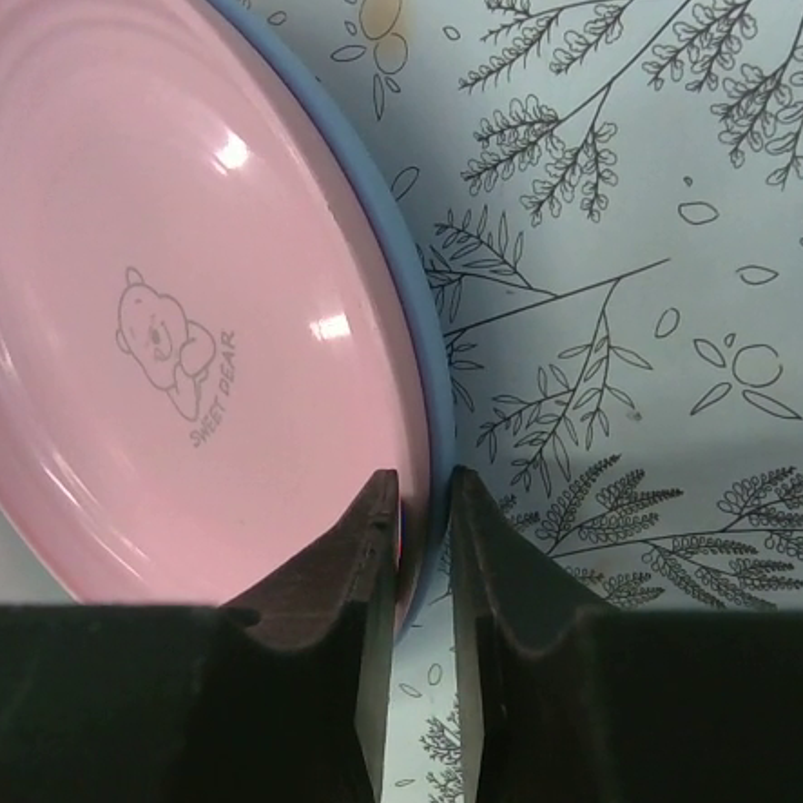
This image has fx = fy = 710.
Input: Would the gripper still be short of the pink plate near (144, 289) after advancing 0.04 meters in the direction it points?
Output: yes
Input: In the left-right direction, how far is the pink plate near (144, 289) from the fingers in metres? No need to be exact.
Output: left 0.07 meters
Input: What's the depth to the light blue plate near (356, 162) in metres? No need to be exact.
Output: ~0.13 meters
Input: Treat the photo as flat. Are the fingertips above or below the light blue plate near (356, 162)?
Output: below
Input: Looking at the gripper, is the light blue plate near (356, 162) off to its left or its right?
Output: left
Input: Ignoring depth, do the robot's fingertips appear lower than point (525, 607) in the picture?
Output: no
